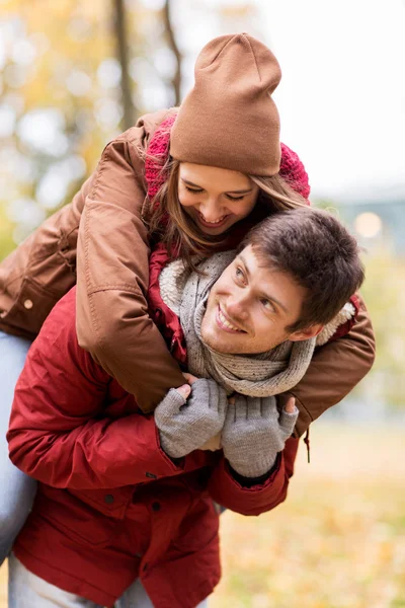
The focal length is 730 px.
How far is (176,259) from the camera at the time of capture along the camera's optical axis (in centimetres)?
236

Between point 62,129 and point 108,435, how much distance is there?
349 inches

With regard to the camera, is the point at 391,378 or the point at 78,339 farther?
the point at 391,378

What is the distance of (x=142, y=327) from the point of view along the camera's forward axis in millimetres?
2156

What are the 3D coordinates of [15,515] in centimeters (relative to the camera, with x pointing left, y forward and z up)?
(62, 244, -70)

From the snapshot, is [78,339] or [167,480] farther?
[167,480]

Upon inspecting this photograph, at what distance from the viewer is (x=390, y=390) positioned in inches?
598

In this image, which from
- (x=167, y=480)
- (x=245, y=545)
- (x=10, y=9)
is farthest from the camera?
(x=10, y=9)

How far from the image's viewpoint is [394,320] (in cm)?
1412

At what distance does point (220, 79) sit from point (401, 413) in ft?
45.8

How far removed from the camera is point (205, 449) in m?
2.43

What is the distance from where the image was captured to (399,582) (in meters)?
4.70

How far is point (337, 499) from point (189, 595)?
4037 millimetres

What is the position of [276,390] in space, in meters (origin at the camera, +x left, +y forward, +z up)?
(-0.23, 2.28, -0.27)

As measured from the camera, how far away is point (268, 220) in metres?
2.20

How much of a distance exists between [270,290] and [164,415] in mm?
508

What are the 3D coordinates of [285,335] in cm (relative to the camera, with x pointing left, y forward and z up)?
(-25, 219, -10)

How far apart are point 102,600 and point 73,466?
0.60 meters

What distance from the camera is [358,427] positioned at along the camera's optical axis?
522 inches

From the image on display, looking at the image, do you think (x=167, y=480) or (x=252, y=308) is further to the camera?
(x=167, y=480)

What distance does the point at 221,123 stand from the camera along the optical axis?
7.19ft

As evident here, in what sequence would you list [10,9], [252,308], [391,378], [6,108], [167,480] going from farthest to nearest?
[391,378]
[6,108]
[10,9]
[167,480]
[252,308]

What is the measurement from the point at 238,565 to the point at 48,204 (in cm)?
718
